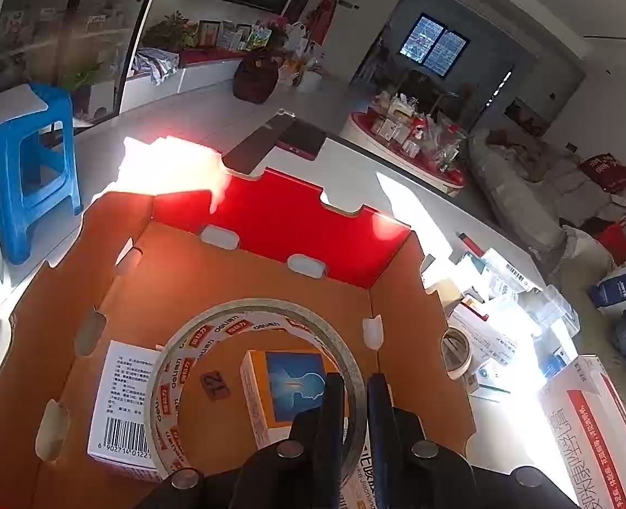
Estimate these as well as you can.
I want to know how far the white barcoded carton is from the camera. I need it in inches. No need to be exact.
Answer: 5 in
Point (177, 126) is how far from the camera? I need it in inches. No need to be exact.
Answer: 66 in
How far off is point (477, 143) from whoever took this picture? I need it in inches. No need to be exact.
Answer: 135 in
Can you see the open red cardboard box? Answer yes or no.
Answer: Yes
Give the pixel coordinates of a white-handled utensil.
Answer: I'd need a view that shows the white-handled utensil, and this one doesn't.
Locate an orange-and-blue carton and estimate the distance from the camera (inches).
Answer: (283, 383), 8 in
